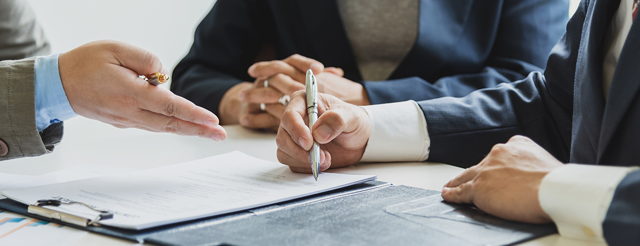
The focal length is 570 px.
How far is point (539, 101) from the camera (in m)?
0.848
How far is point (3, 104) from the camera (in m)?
0.669
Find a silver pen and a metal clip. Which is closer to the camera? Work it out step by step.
Silver pen: at (312, 118), depth ≈ 73.9 cm
Metal clip: at (66, 215), depth ≈ 55.4 cm
Depths: 55.4 < 73.9
Closer: metal clip
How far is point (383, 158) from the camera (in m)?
0.807
